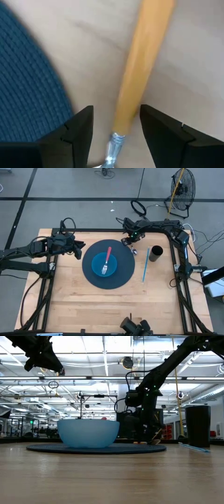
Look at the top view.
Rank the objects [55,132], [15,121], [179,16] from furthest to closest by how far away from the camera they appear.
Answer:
[15,121]
[179,16]
[55,132]

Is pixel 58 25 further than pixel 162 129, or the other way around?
pixel 58 25

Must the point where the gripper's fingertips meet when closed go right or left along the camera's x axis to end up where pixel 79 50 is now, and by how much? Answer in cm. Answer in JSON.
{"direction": "left", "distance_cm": 2.5}

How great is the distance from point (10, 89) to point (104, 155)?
0.09m

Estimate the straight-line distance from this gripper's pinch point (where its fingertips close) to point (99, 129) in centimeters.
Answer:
2.0

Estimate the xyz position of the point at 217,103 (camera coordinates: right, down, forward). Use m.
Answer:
(0.068, 0.013, 0.101)

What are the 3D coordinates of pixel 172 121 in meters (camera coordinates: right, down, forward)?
(0.030, 0.019, 0.078)

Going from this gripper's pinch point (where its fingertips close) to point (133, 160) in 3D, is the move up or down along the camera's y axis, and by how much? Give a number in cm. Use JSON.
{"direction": "down", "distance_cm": 3.9}

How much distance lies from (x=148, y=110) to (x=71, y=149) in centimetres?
5.5

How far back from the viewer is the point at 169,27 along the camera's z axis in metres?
0.09

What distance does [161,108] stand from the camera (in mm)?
104

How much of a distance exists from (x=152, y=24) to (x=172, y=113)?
5.9 cm

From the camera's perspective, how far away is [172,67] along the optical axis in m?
0.10

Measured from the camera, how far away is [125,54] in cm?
9.7

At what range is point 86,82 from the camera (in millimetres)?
103

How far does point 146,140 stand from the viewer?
0.10 m

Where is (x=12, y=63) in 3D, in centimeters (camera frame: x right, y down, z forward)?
(-6.9, -1.5, 10.0)

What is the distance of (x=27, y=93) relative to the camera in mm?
105

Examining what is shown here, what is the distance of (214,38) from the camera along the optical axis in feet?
0.30

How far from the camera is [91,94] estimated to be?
0.344 ft

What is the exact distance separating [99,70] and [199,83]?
0.06 m

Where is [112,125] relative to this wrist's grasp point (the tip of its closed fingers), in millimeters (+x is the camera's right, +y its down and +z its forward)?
(-3, 11, -1)

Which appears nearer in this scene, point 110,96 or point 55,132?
point 55,132

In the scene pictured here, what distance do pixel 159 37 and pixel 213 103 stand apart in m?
0.06

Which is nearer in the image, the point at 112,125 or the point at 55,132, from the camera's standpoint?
the point at 55,132

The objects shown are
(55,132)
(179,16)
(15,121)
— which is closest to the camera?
(55,132)
